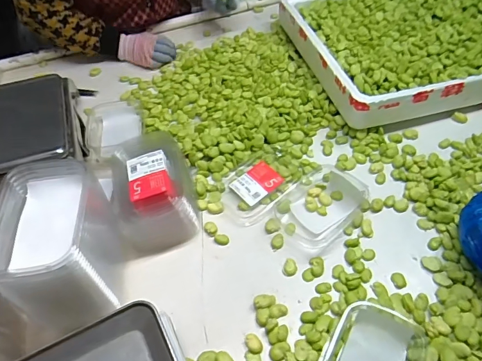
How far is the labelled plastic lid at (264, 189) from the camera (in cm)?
72.0
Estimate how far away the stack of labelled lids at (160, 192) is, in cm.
66.8
